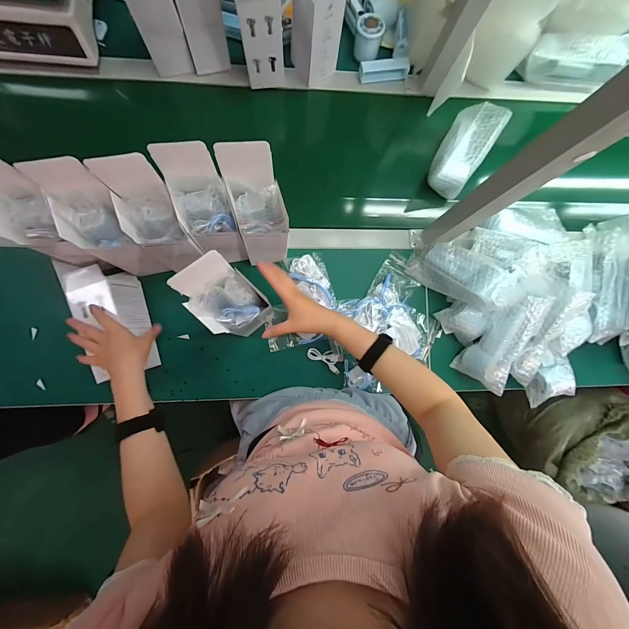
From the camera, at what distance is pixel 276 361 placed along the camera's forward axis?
57.9 centimetres

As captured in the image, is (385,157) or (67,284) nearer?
(67,284)

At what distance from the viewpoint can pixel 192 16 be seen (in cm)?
49.6

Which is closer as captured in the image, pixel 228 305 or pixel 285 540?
pixel 285 540

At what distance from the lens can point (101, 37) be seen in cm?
58.5

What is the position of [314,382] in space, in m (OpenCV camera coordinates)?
(0.000, 0.135, 0.580)

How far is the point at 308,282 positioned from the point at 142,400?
0.34 meters

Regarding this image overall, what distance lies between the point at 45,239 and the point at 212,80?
46.3 centimetres

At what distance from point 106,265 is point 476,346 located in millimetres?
701

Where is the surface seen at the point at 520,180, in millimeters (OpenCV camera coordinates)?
(256, -167, 364)

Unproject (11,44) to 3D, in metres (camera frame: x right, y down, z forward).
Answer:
(-0.552, -0.493, 0.534)

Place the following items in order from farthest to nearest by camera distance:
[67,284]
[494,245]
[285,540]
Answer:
[494,245] → [67,284] → [285,540]

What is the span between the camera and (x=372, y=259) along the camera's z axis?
59.9 cm

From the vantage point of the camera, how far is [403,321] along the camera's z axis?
0.58 meters

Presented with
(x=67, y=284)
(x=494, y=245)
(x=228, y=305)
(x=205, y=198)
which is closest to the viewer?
(x=205, y=198)

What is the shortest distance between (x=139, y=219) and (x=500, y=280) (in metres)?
0.57

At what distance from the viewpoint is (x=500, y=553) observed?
0.512ft

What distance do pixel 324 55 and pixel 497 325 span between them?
0.61m

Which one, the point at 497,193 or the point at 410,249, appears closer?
the point at 497,193

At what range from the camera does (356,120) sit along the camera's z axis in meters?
0.82

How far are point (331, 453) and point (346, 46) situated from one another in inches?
30.28

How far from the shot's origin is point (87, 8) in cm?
52.6

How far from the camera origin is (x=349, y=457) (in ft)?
0.90
